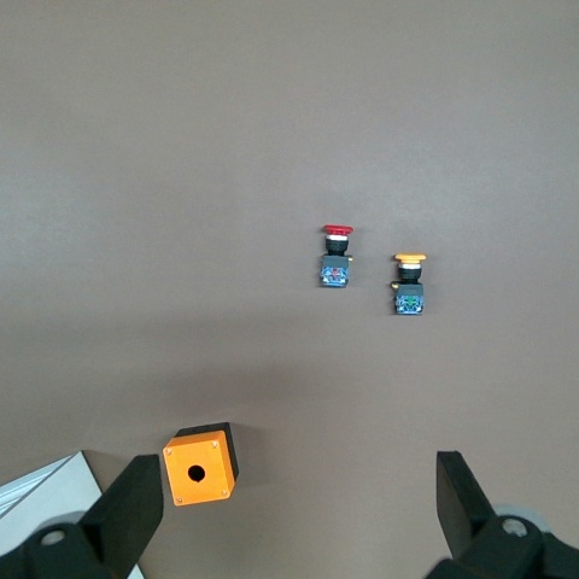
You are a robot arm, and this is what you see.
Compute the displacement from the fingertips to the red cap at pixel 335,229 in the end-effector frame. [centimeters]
2.3 cm right, then 8.7 cm up, then 43.6 cm forward
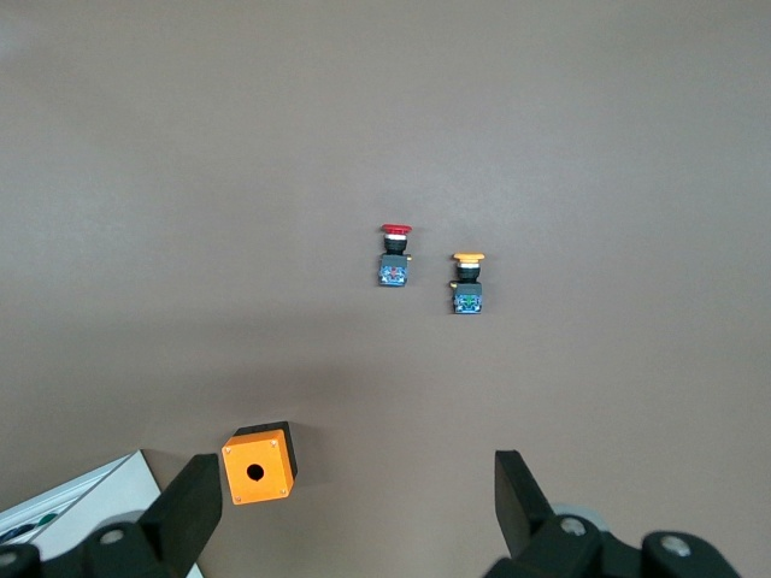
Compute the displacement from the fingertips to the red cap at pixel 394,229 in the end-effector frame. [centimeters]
2.3 cm right, then 8.7 cm up, then 43.5 cm forward
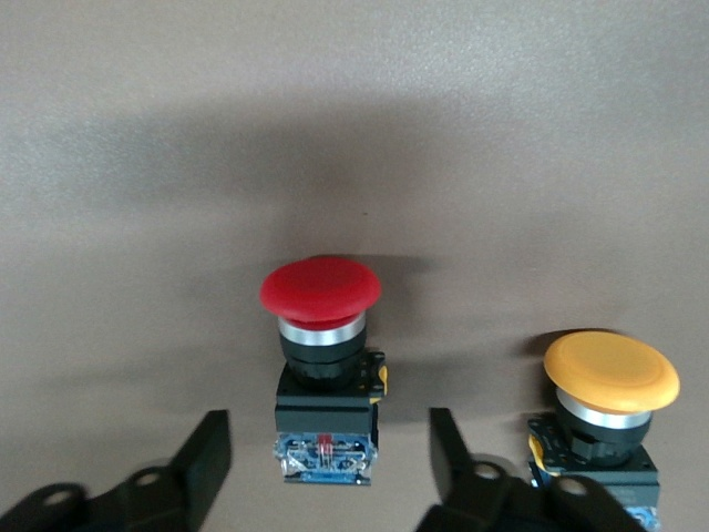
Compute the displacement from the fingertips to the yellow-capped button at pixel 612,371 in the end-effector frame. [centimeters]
9.3 cm right, then 2.9 cm up, then 2.4 cm back
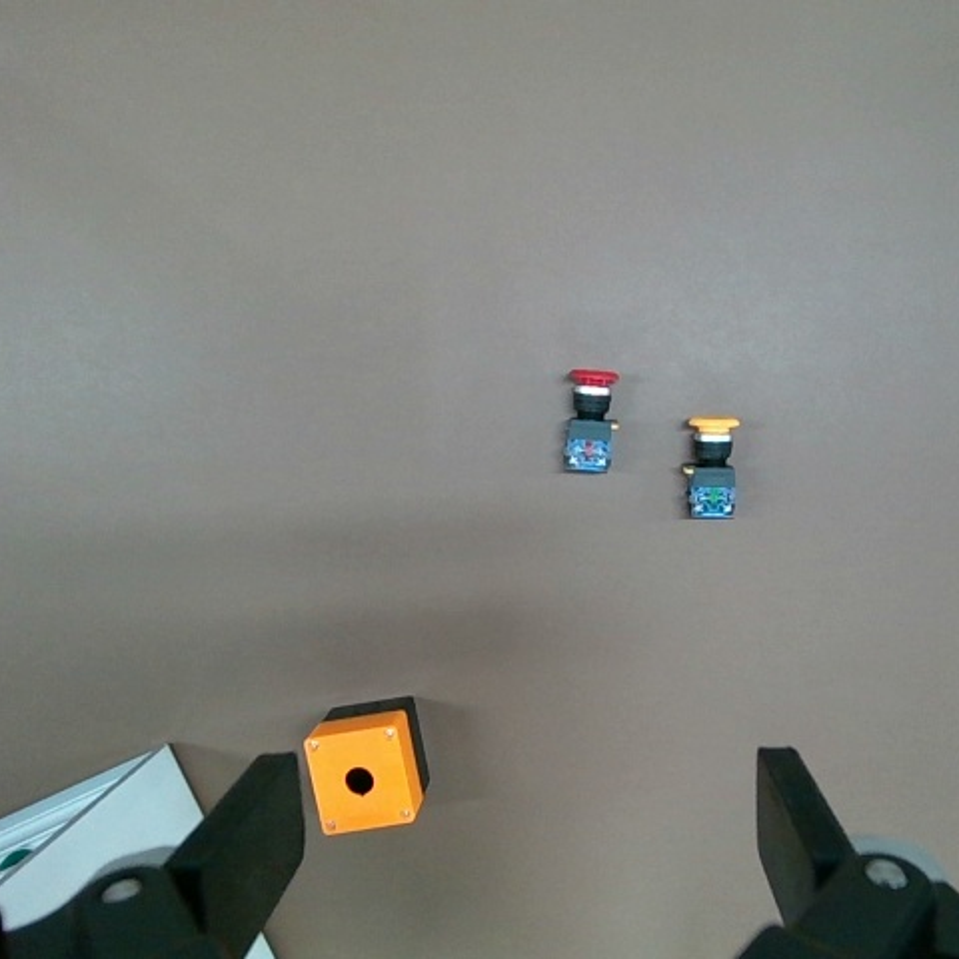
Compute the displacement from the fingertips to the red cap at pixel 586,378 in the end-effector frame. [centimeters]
2.0 cm right, then 8.9 cm up, then 43.5 cm forward
